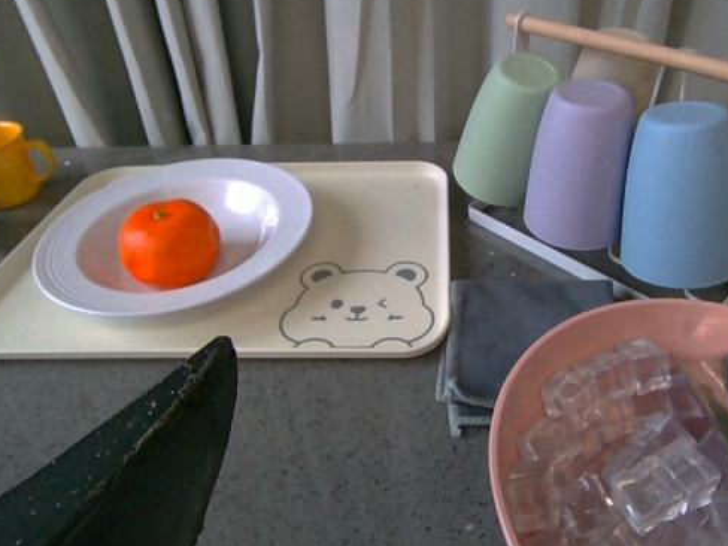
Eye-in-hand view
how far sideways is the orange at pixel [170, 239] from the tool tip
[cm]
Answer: Left 20.5 cm.
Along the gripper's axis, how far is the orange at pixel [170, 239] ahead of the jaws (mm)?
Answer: 299 mm.
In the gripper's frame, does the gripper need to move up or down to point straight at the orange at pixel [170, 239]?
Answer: Down.
